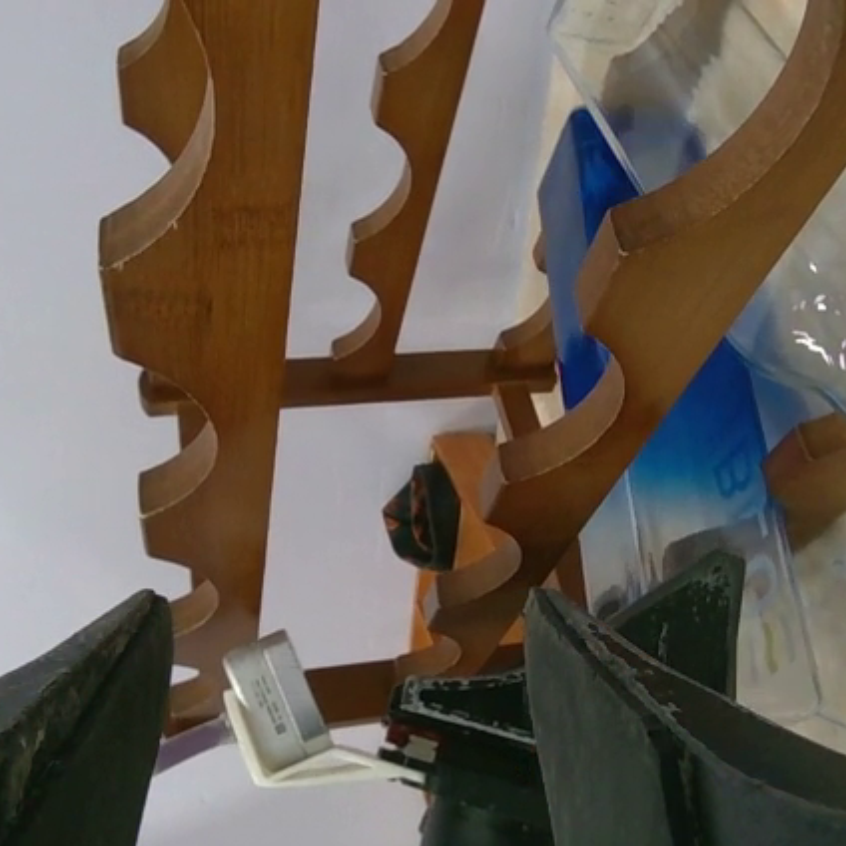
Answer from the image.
Relative to my fingers, the blue bottle at 703,459 is on my right.
The gap from the gripper tips to the rack at 224,260 is around 3 inches.
Ignoring sideways offset, the blue bottle at 703,459 is ahead of the fingertips along the gripper's pointing direction by 5 inches.
